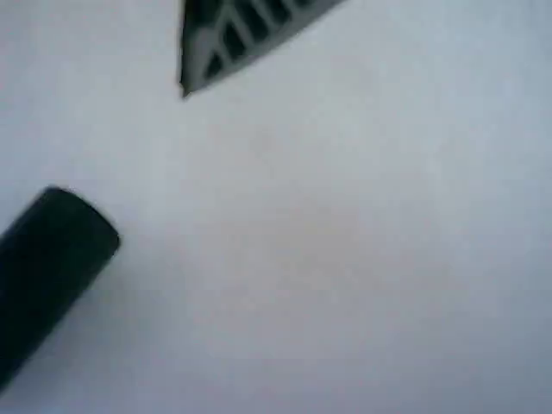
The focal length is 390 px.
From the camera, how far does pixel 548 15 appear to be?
0.16m

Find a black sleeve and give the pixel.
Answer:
(52, 268)

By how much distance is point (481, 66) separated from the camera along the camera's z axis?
0.17m

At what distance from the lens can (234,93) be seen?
0.20 metres
